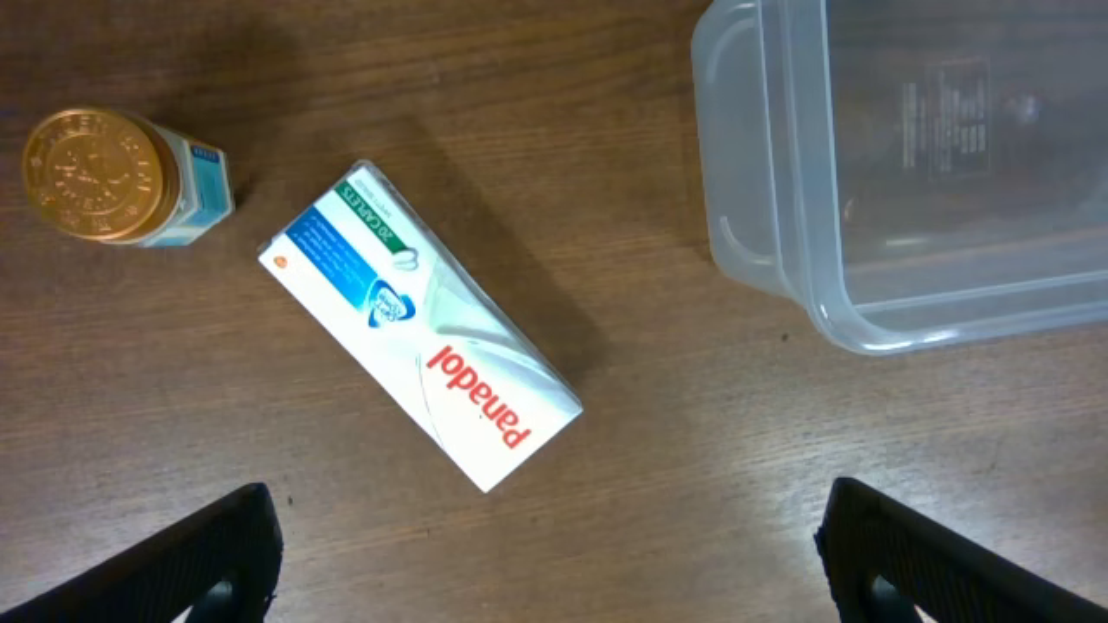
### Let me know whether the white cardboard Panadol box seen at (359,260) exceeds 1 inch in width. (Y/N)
Y

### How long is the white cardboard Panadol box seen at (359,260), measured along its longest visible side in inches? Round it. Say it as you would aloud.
five inches

